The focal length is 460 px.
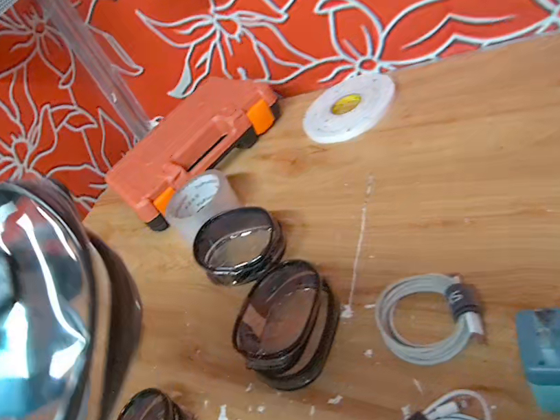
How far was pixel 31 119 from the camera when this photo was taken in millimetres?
796

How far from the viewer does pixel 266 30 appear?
2.436 feet

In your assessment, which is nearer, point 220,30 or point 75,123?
point 220,30

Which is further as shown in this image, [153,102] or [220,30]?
[153,102]

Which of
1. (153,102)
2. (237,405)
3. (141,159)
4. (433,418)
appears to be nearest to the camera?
(433,418)

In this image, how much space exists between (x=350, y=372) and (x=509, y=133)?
0.27 m

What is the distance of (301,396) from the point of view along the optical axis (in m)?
0.39

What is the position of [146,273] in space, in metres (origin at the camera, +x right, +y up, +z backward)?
(-0.185, -0.081, -0.608)

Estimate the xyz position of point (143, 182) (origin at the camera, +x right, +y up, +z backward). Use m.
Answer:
(-0.210, 0.040, -0.672)

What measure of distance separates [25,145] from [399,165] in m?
0.65

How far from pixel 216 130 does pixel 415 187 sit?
31.5 centimetres

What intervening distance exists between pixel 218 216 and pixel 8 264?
0.41m

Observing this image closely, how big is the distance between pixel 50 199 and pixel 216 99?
0.62 metres

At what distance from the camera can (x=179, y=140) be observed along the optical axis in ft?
2.33

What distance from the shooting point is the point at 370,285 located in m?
0.44

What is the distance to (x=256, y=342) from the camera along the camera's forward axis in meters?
0.43

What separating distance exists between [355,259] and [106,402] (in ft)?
1.14

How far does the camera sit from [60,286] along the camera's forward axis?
14.2cm

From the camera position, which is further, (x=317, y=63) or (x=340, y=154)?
(x=317, y=63)

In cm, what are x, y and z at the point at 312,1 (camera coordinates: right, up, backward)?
(4.1, 28.2, -68.8)

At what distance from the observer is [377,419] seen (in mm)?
358

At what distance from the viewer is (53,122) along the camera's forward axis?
834mm

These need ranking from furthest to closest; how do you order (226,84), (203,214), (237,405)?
(226,84), (203,214), (237,405)
